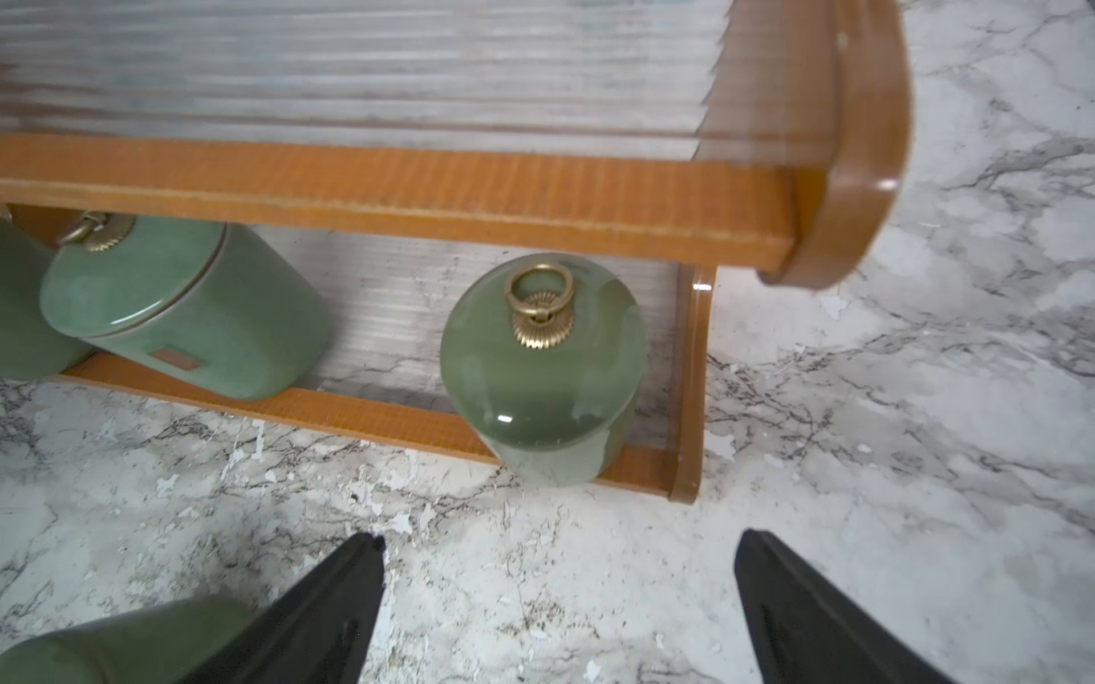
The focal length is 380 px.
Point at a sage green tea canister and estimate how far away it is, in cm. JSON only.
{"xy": [545, 331], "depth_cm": 12.7}
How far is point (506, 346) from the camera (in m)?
0.130
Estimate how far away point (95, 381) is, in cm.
24.7
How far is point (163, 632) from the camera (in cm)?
17.3
